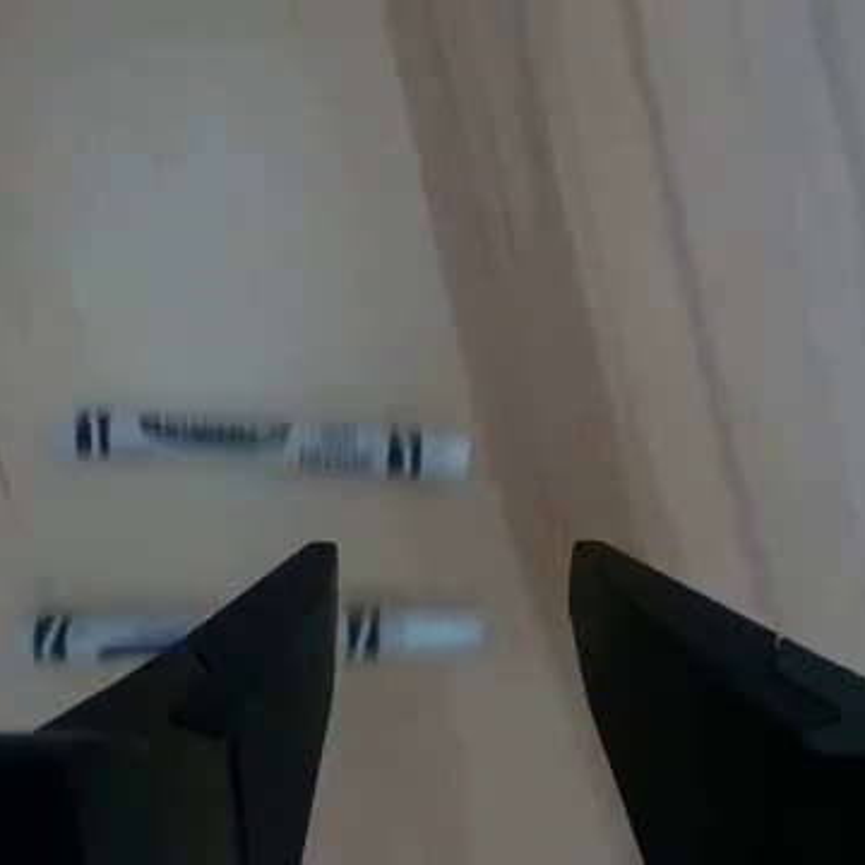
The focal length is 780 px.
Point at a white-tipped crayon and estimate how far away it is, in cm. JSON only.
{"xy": [327, 448], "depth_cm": 15.6}
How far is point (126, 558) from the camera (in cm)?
15.5
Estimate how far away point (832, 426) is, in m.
0.161
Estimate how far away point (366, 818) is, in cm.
15.6
